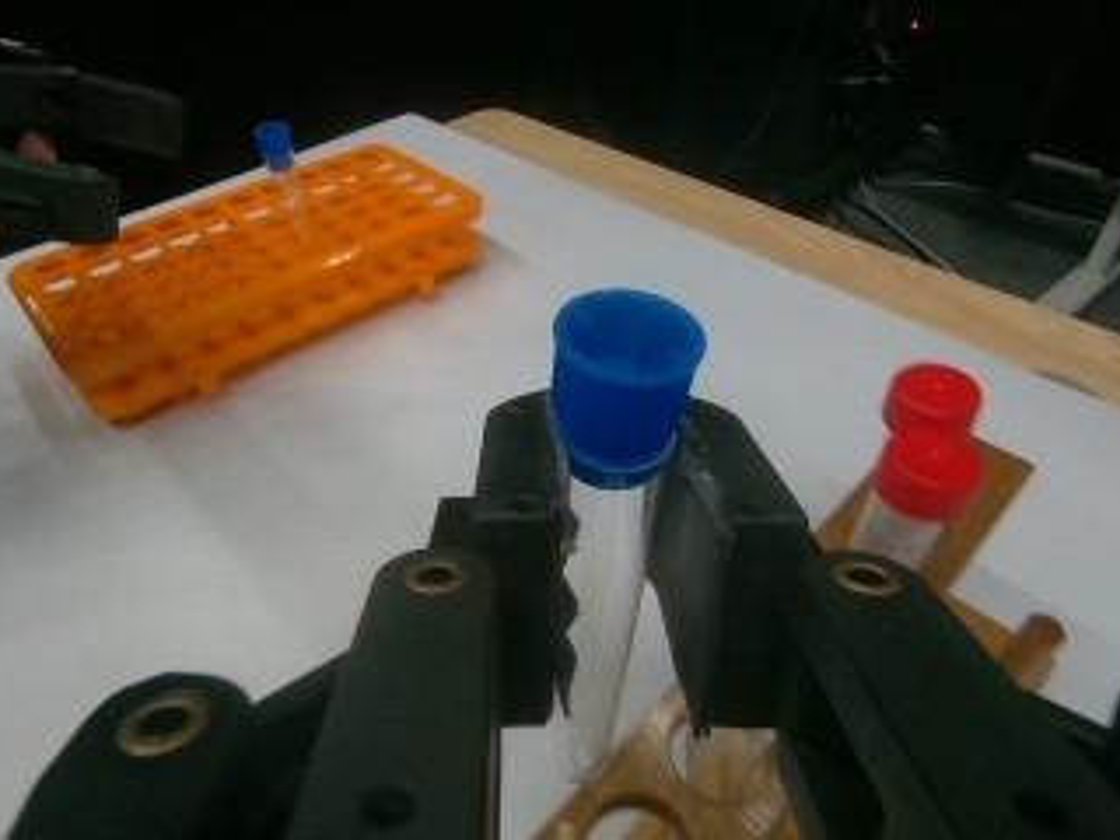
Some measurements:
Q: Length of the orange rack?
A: 23.7 cm
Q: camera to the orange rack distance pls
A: 39.4 cm
